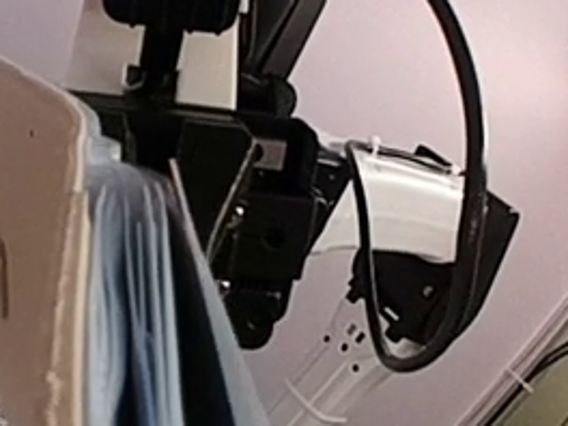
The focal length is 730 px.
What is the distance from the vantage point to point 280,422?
548mm

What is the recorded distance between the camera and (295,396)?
1.803 ft

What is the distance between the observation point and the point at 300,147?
0.22m

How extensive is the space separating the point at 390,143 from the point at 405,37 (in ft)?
0.39

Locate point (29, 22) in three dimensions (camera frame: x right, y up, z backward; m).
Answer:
(-0.268, 0.207, -0.733)

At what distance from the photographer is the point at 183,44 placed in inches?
7.99

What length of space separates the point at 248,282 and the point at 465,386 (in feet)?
2.27

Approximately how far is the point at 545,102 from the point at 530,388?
33.2 cm

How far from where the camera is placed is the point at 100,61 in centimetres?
20.5

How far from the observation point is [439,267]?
1.685 ft

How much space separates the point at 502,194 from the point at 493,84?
0.407 feet

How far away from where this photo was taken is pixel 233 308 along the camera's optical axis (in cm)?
21.7

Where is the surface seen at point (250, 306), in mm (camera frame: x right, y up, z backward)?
(-10, -28, -220)

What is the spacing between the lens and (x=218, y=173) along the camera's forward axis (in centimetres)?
18.2

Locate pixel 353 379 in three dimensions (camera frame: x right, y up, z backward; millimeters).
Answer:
(55, -124, -545)

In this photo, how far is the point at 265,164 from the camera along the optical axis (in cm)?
21.9
